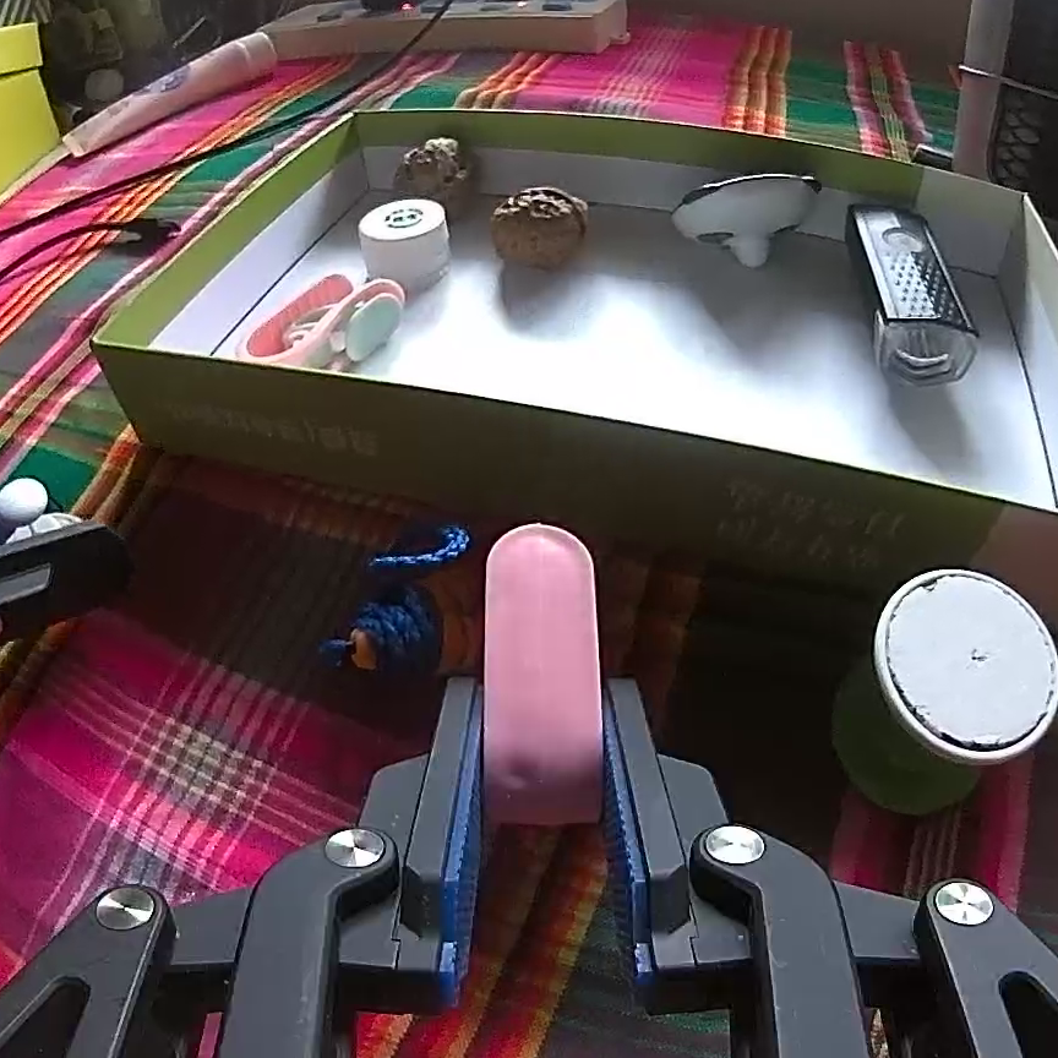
1. Could the gripper sweep through the whole left half of the photo and hit the white-lidded green jar?
no
2. Cutting the photo along a vertical line between the white-lidded green jar and the pink clip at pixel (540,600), which half, left or right, would the pink clip end up in?
left
3. Sweeping a ruler's edge top-to-bottom across the picture, which object does it meet first, the power strip or the pink clip?
the power strip
